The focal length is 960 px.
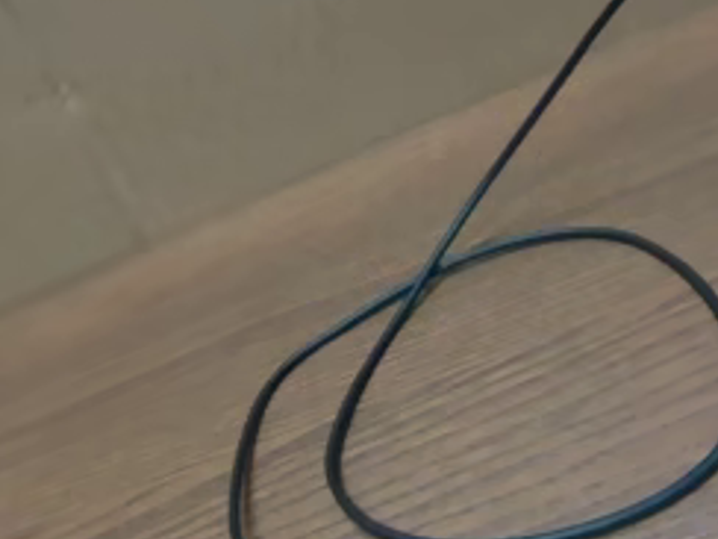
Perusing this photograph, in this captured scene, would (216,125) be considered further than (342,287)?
Yes

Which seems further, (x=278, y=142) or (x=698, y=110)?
(x=278, y=142)

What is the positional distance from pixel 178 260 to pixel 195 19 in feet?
0.505

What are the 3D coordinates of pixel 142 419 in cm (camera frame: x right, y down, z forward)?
(-10.9, 7.5, 47.3)

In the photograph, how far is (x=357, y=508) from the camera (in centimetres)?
36.0

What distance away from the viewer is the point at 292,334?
1.578ft

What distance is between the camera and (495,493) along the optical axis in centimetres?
34.6

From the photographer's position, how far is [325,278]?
0.515m

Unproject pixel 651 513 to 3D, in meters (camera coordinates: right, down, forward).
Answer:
(0.089, 0.075, 0.314)

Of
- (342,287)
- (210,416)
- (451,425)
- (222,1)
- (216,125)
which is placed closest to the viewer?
(451,425)

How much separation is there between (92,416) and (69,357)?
0.075 meters

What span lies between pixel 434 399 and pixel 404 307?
66 millimetres

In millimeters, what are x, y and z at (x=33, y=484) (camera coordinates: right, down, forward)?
(-162, 107, 466)

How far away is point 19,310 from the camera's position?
649mm

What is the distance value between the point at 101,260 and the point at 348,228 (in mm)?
205

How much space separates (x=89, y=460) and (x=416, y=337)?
17.1cm

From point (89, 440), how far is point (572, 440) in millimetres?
247

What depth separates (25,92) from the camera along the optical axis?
23.38 inches

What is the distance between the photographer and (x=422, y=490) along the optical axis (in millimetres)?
359

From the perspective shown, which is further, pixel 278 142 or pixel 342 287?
pixel 278 142

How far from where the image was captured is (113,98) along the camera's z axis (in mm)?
600

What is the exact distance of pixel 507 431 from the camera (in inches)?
14.48

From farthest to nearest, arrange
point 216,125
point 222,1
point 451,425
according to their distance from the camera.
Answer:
point 216,125 > point 222,1 > point 451,425
